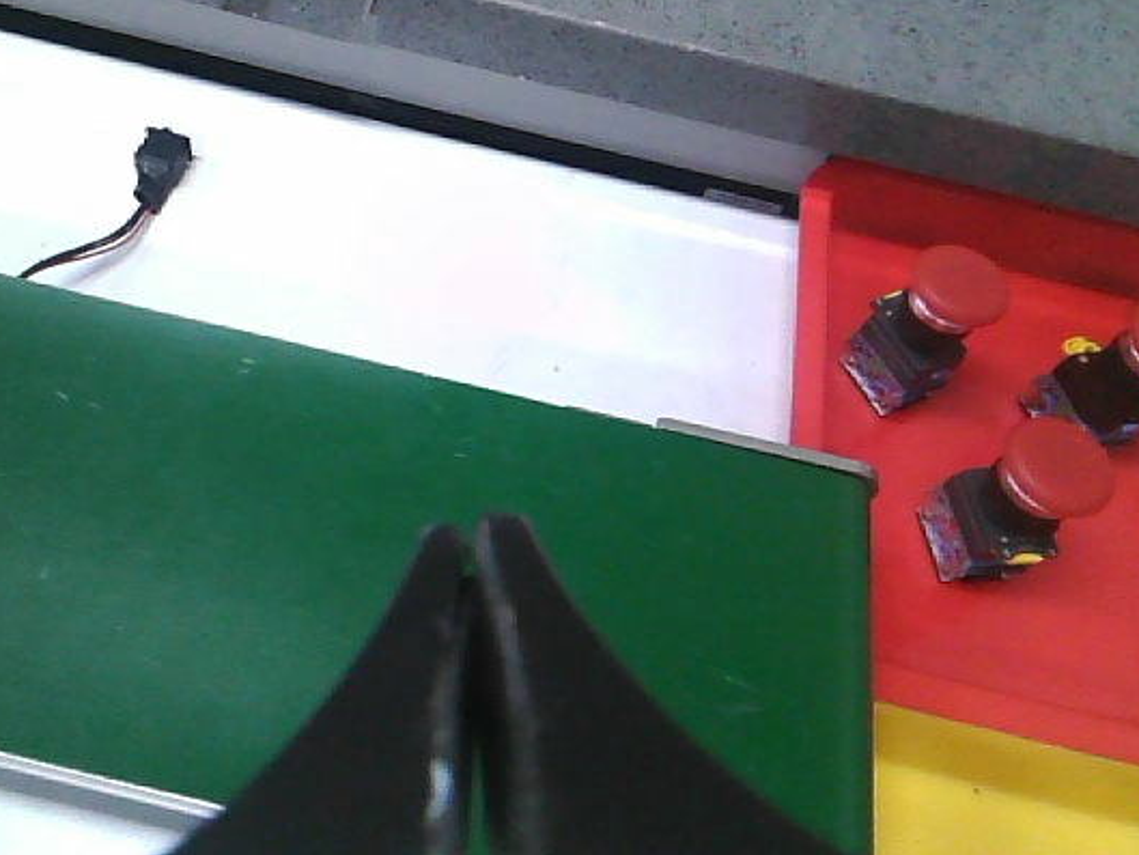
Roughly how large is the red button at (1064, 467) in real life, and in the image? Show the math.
Actual size ≈ 3.6 cm
Endpoints: (1000, 467), (1109, 467)
Size in the image = 1109 - 1000 = 109 px
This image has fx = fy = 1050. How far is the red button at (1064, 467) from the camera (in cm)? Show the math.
Depth = focal length · actual size / size in the image = 1050 · 3.6 / 109 = 34.7 cm
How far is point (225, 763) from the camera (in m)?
0.298
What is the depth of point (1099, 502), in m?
0.362
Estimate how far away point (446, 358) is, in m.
0.454
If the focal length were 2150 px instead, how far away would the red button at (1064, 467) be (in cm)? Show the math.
Depth = focal length · actual size / size in the image = 2150 · 3.6 / 109 = 71.0 cm
